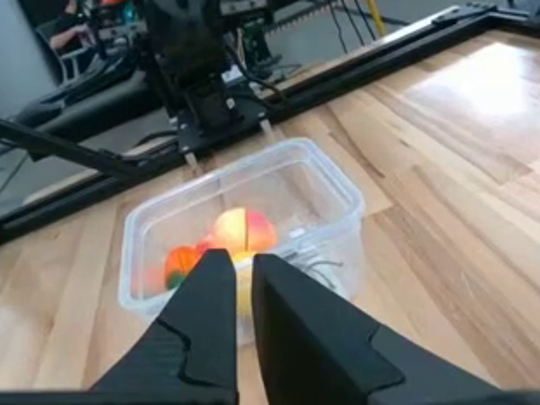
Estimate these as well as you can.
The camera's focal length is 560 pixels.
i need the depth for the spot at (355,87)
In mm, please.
767mm
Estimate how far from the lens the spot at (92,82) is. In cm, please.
116.2cm
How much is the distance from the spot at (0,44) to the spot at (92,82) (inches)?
178.5in
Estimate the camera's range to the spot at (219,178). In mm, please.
499mm
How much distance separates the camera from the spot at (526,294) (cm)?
34.8cm
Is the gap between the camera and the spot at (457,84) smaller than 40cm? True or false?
False
